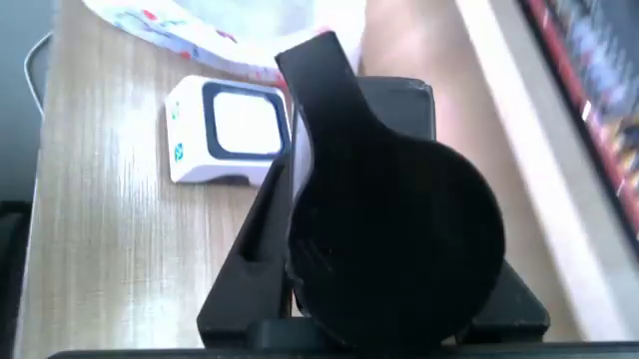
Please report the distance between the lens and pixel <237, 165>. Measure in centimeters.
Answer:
31.1
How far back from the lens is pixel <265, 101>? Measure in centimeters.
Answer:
35.3
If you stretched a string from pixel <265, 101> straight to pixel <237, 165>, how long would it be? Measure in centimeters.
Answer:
8.5
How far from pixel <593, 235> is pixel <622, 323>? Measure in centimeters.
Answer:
6.3
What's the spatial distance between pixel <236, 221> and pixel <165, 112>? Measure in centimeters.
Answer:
13.8
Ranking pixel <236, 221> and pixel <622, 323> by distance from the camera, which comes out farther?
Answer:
pixel <236, 221>
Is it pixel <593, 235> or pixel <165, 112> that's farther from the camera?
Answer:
pixel <165, 112>
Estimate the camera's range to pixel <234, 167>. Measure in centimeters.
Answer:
31.3
